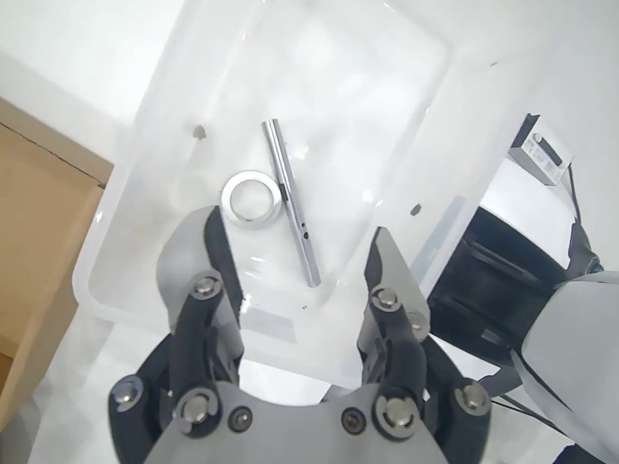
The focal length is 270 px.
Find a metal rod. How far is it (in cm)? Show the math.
Pixel: (272, 130)
Endpoints: (269, 120), (315, 286)
Size in the image = sqrt((315 - 269)^2 + (286 - 120)^2) = 172 px
Physical size: about 16.1 cm
Distance = focal length * physical size / size in the image = 270 * 16.1 / 172 = 25.3 cm
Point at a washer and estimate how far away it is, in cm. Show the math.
Pixel: (246, 176)
Endpoints: (221, 200), (281, 200)
Size in the image = 281 - 221 = 60 px
Physical size: about 5.3 cm
Distance = focal length * physical size / size in the image = 270 * 5.3 / 60 = 23.9 cm
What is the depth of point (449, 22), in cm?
23.6
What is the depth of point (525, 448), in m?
1.46
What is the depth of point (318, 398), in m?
0.31
